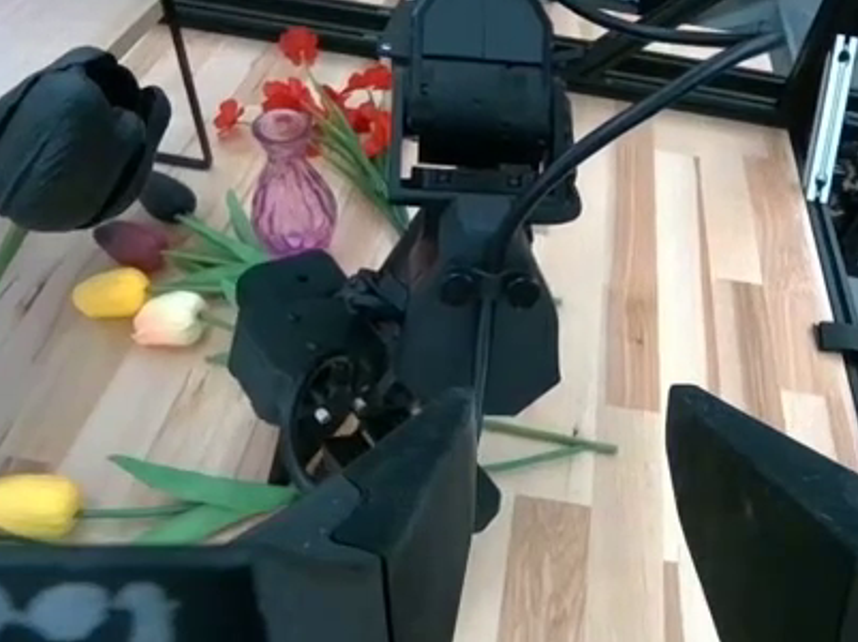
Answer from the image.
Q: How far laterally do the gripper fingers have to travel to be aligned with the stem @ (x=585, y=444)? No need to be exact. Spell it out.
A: Right three centimetres.
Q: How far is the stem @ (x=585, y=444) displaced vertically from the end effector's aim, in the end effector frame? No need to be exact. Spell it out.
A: Down eighteen centimetres.
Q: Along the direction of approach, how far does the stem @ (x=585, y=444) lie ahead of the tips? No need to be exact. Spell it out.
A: Twenty-nine centimetres.
